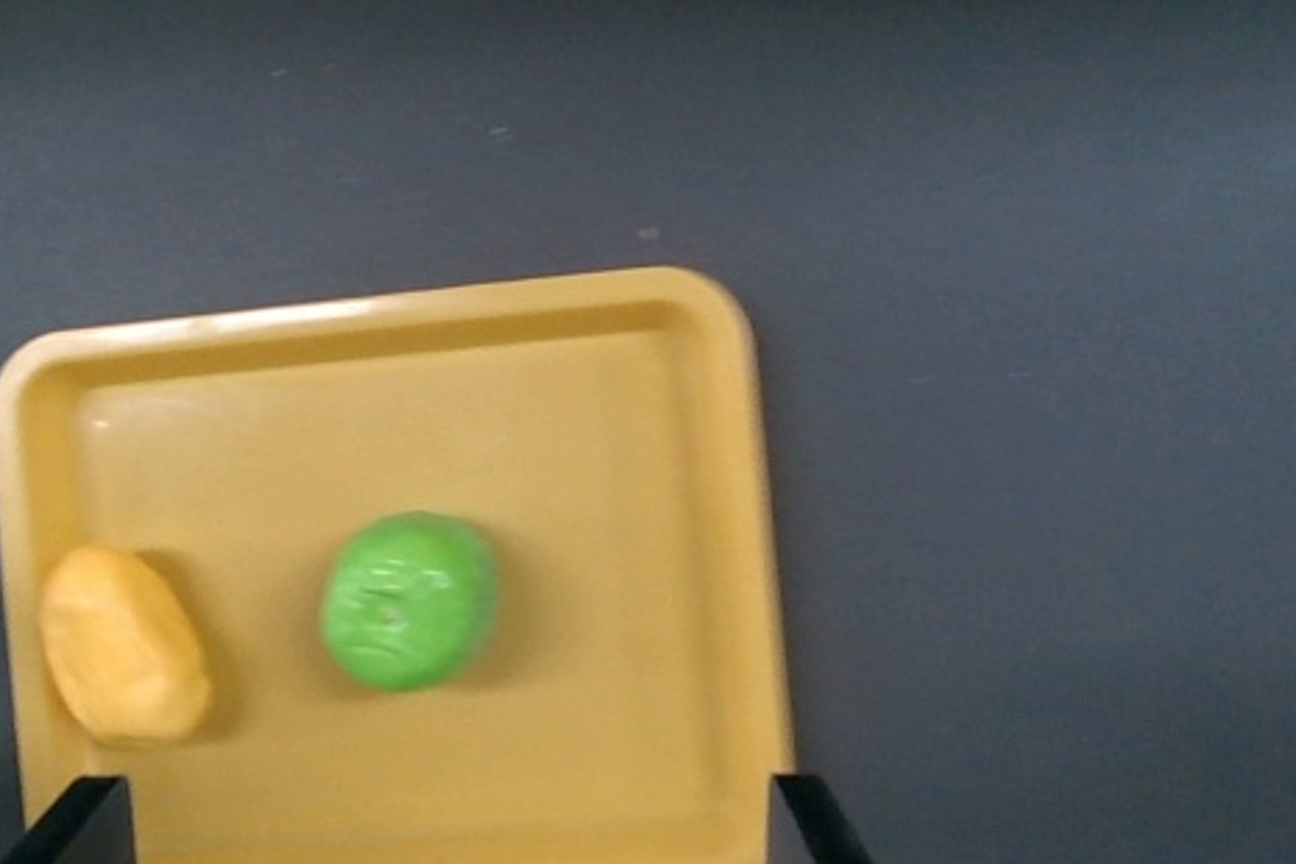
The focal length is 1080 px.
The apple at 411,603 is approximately 71 mm in width.
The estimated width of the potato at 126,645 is 65 mm.
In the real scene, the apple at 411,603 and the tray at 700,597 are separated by 133 mm, point to point.
